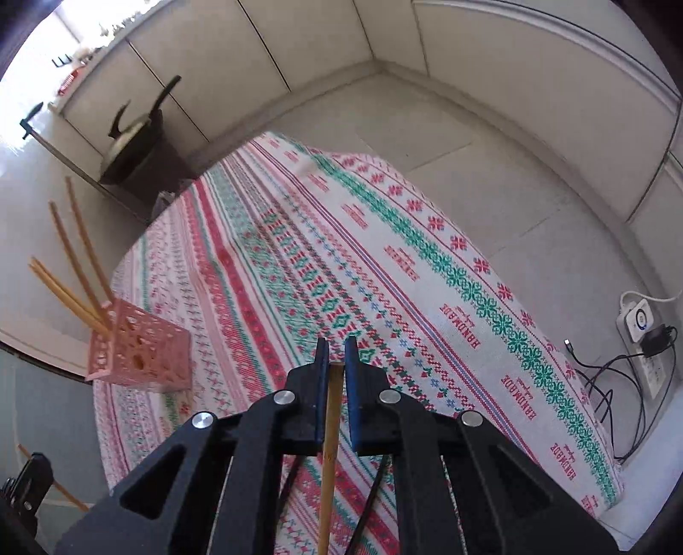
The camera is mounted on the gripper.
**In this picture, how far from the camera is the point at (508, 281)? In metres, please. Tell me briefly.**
Looks like 0.411 m.

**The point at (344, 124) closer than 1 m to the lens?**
yes

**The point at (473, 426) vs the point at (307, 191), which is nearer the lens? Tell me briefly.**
The point at (473, 426), I think.

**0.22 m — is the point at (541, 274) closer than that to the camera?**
no

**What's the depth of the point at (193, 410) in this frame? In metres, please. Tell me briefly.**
Around 0.216 m.

